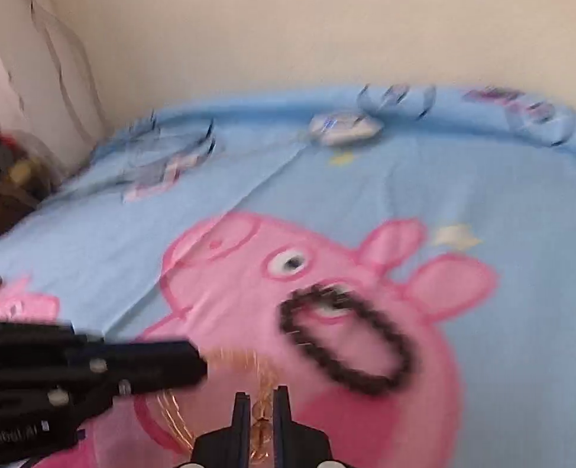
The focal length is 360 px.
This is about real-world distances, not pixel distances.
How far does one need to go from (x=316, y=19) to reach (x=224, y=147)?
19.7cm

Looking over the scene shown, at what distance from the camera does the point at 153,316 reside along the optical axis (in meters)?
0.207

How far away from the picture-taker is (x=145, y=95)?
0.586 m

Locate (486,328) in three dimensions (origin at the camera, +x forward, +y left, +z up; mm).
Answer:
(151, -95, -40)

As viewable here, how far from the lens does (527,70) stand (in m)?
0.295

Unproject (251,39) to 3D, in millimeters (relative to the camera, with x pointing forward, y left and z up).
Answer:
(440, 43, 266)

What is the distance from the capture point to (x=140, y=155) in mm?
499

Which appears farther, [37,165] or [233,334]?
[37,165]

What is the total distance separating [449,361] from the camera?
5.57 inches

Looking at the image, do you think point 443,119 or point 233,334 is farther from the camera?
point 443,119

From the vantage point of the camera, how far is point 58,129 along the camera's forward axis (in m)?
0.620

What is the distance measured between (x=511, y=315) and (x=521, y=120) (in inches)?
9.59

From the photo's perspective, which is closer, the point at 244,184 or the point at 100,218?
the point at 244,184

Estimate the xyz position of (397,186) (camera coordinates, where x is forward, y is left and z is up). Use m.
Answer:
(0.272, -0.084, 0.039)

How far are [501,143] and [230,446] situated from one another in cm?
35.3

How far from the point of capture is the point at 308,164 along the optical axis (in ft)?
1.093

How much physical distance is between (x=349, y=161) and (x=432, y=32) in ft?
0.622

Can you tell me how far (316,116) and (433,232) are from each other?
0.830ft

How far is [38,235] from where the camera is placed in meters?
0.383

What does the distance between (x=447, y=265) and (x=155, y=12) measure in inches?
21.30

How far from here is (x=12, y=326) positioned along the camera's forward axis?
133mm

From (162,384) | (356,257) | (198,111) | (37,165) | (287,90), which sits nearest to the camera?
(162,384)

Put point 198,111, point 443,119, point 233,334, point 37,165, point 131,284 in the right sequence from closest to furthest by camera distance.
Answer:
point 233,334, point 131,284, point 443,119, point 198,111, point 37,165
